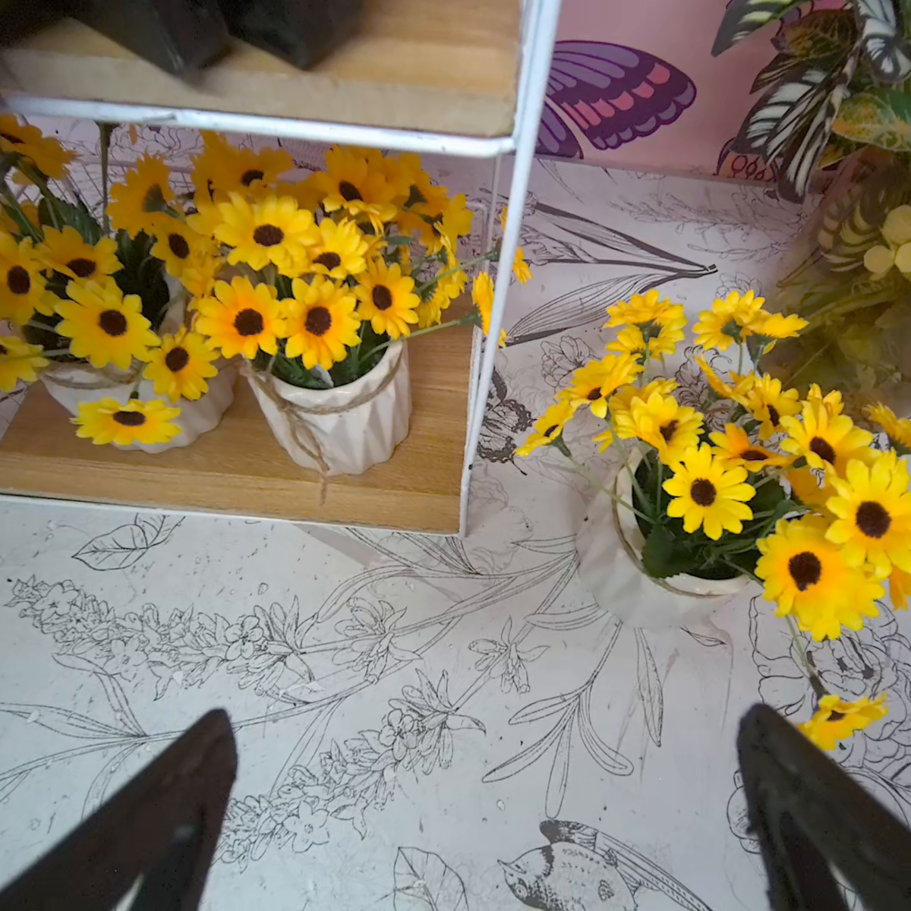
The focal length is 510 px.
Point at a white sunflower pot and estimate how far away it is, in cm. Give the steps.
Location: (350, 422)
Endpoints: (268, 423), (411, 403)
Apparent size = √((411 − 268)² + (423 − 403)²) = 144 px
True size ≈ 8.2 cm
Distance = focal length × true size / apparent size = 510 × 8.2 / 144 = 29.0 cm
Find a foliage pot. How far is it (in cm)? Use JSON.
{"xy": [902, 336], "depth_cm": 32.3}
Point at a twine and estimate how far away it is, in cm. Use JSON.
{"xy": [294, 412], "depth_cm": 27.3}
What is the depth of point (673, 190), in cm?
51.1
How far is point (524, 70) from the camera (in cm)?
11.2
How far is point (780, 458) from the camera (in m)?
0.209
